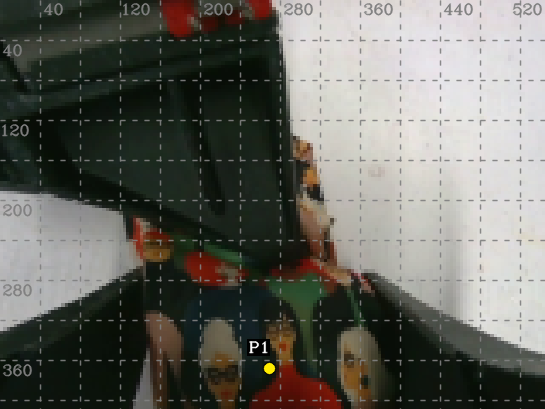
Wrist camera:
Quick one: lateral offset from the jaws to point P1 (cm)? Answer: Relative to the jaws, the side-to-side position of point P1 is 0.5 cm right.
